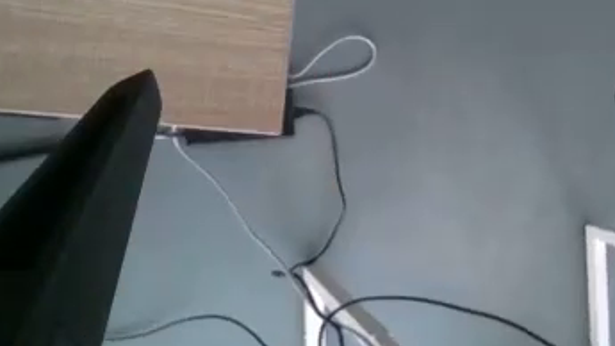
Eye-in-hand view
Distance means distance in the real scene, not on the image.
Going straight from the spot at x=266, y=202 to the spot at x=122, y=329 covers 35 centimetres.
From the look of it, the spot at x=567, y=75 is 134 centimetres from the camera.
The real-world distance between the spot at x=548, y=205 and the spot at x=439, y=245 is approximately 30 centimetres.
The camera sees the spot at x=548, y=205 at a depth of 136 centimetres.
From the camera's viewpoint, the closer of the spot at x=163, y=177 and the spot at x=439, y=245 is the spot at x=163, y=177.
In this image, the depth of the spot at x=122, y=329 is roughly 113 centimetres.
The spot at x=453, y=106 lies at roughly 127 centimetres from the camera.
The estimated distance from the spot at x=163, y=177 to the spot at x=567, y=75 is 95 centimetres.
